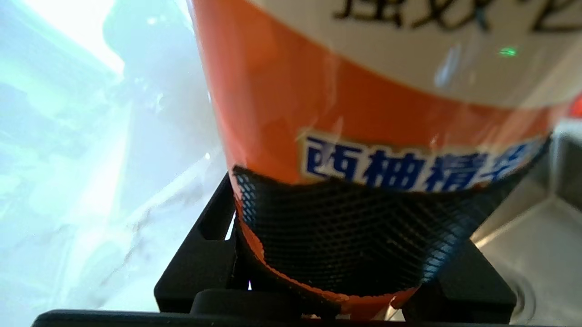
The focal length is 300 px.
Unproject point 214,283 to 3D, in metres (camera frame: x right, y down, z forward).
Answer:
(-0.020, 0.030, 0.074)

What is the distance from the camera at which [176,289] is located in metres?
0.07

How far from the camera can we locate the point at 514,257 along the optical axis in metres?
0.63

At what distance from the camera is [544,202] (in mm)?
645

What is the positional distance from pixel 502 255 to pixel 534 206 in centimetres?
13.2

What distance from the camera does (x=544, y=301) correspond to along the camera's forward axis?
56.3 centimetres

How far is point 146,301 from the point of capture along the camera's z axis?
0.52 m

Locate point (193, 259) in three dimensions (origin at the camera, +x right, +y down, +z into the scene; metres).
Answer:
(-0.027, 0.025, 0.080)

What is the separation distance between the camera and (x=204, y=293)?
68 mm

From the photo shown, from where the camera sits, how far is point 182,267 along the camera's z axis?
0.08 m

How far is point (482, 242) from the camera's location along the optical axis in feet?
2.17

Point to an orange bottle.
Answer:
(363, 105)
